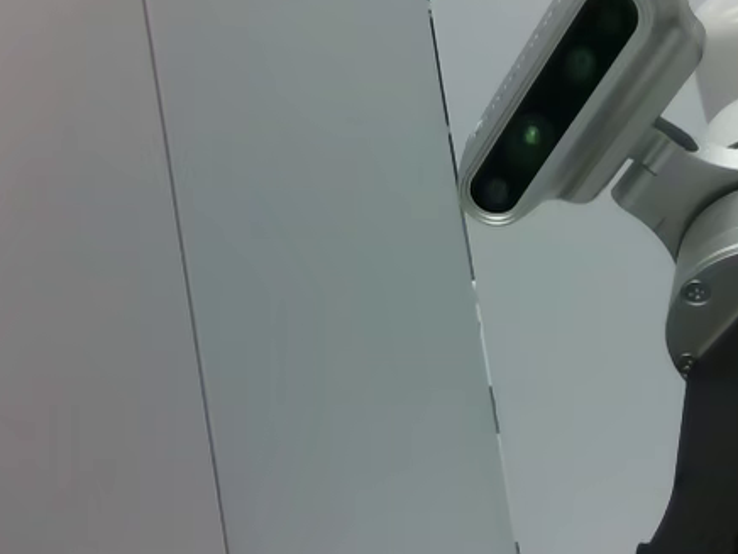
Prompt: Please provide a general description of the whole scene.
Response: The view is dominated by plain, pale grey surfaces divided by two thin, slanting lines. At the right, a silver device with a dark, rounded lens panel is attached to a metallic mount with visible screws, and a black part lies below it.

Prompt: How much distance separates the camera from the spot at (451, 261)? I need it in inches. Digits only.
Response: 35.5

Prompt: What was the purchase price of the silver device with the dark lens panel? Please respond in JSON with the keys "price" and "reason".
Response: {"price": null, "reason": "The purchase price cannot be determined from the photo."}

Prompt: When you look at this picture and think about how far things are from the camera, which would you say is nearer, the spot at (180, 112) or the spot at (566, 456)?
Response: spot at (180, 112)

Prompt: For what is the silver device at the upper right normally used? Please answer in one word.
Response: Sensing

Prompt: what is distance of the point at (156, 271) to the camera
I need it in inches. Digits only.
Response: 23.0

Prompt: Distance of the spot at (85, 21) from the lens? I need it in inches. Digits only.
Response: 22.2

